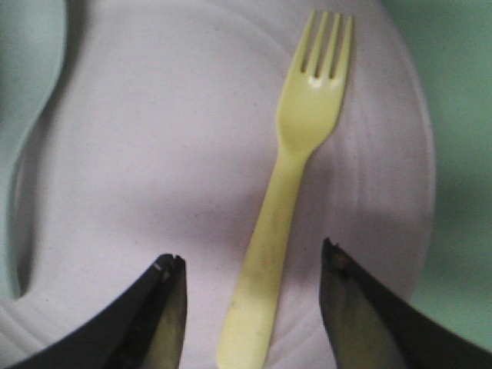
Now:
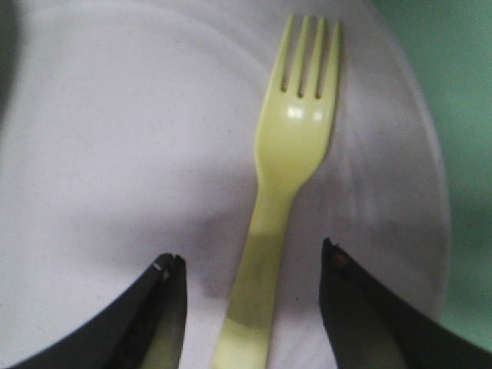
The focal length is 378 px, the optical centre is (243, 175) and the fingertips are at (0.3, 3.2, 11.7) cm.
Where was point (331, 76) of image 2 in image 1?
[343, 61]
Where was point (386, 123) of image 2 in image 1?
[387, 100]
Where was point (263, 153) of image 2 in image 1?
[283, 122]
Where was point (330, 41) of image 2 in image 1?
[344, 33]
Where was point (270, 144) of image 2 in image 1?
[289, 115]
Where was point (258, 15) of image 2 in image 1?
[285, 10]
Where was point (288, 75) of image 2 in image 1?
[307, 59]
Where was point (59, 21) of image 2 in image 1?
[120, 9]
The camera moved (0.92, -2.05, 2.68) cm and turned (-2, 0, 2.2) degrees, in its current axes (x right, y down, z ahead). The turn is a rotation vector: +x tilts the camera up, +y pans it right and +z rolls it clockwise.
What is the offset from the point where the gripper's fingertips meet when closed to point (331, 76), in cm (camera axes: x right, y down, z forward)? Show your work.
Same point in image 1: (343, 61)
Lens distortion: small
With the camera's turn undone = (343, 61) rotated by (2, 0, -2.2) degrees = (339, 43)
Parallax in y = 43 − 76 = -33 px
Pixels from centre = 43 − 175 = -132 px
Depth = (focal length × move down − pixels from centre × move ahead) ÷ parallax = (378 × (-2.05) − (-132) × 2.68) ÷ (-33) = (-774.9 − (-353.76)) ÷ (-33) = -421.14 ÷ (-33) = 12.8 cm
Right of the camera = (x − centre x) × depth ÷ focal length = (331 − 243) × 12.8 ÷ 378 = 3.0 cm
Down from the camera = (y − centre y) × depth ÷ focal length = (76 − 175) × 12.8 ÷ 378 = -3.4 cm
From the fingertips = (right, down, depth) − fingertips = (3.0, -3.4, 12.8) − (0.3, 3.2, 11.7) = (2.7, -6.6, 1.1) cm
Is that point where the fingertips would close? no
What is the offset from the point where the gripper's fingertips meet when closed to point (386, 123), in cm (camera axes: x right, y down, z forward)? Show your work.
Same point in image 1: (387, 100)
Lens distortion: small
With the camera's turn undone = (387, 100) rotated by (2, 0, -2.2) degrees = (385, 81)
Parallax in y = 81 − 123 = -42 px
Pixels from centre = 81 − 175 = -94 px
Depth = (focal length × move down − pixels from centre × move ahead) ÷ parallax = (378 × (-2.05) − (-94) × 2.68) ÷ (-42) = (-774.9 − (-251.92)) ÷ (-42) = -522.98 ÷ (-42) = 12.5 cm
Right of the camera = (x − centre x) × depth ÷ focal length = (386 − 243) × 12.5 ÷ 378 = 4.7 cm
Down from the camera = (y − centre y) × depth ÷ focal length = (123 − 175) × 12.5 ÷ 378 = -1.7 cm
From the fingertips = (right, down, depth) − fingertips = (4.7, -1.7, 12.5) − (0.3, 3.2, 11.7) = (4.4, -4.9, 0.8) cm
Is that point where the fingertips would close? no
